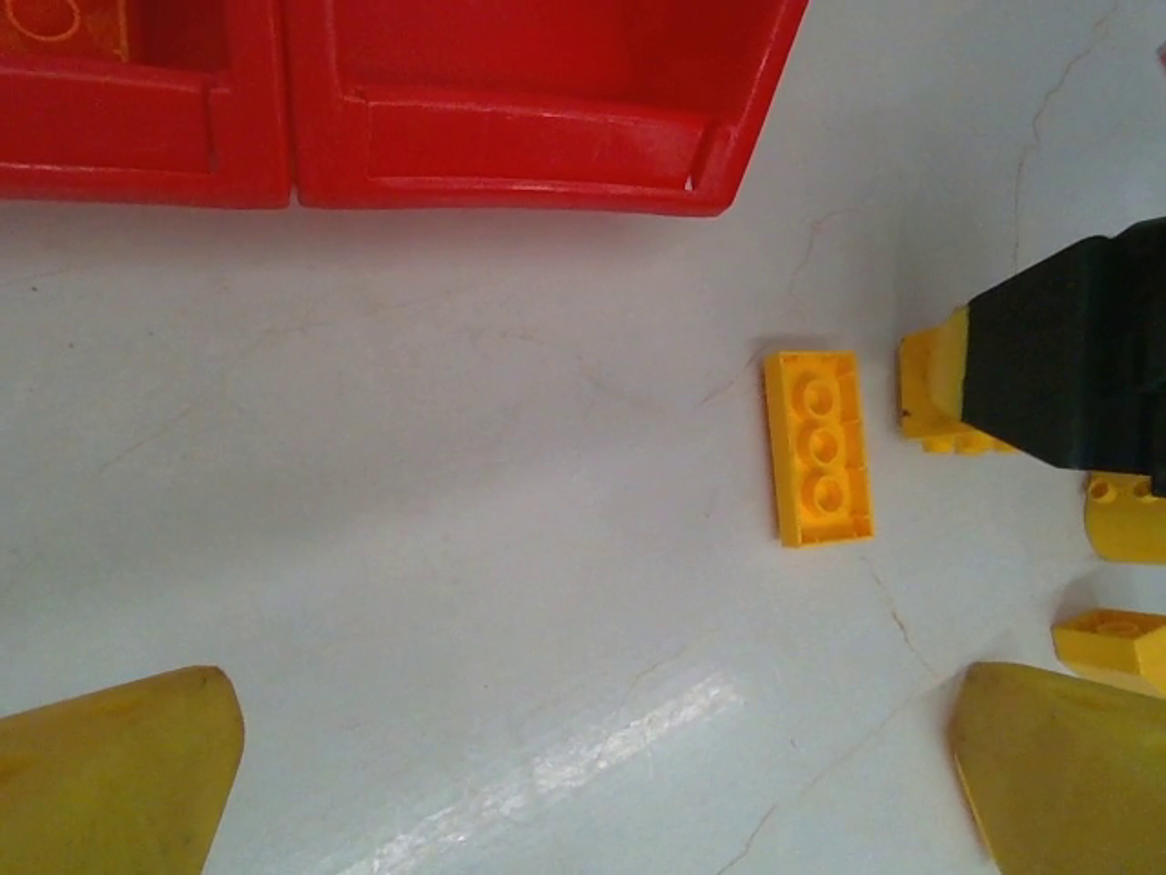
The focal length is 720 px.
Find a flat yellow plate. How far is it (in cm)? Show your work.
Location: (818, 447)
Edge pixels: (807, 351), (828, 541)
Apparent size = √((828 − 807)² + (541 − 351)²) = 191 px
True size ≈ 6.4 cm
Distance from the camera = focal length × true size / apparent size = 720 × 6.4 / 191 = 24.1 cm
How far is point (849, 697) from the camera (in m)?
0.245
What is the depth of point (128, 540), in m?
0.171
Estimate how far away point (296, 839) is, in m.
0.178
